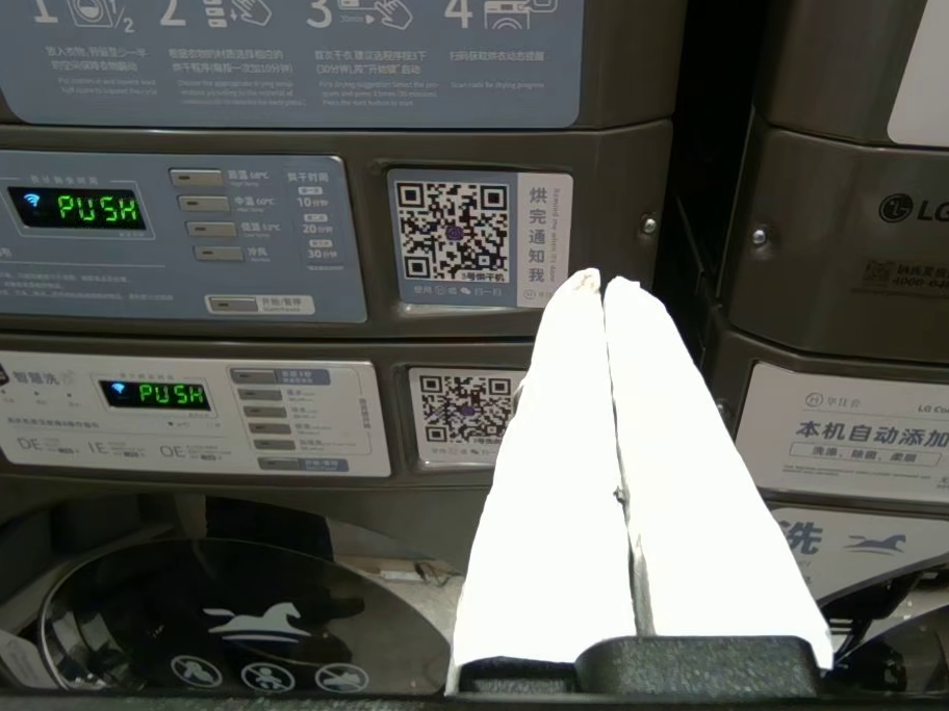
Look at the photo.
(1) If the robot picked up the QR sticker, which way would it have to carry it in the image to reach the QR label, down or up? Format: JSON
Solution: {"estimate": "down"}
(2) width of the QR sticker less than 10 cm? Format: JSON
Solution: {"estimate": true}
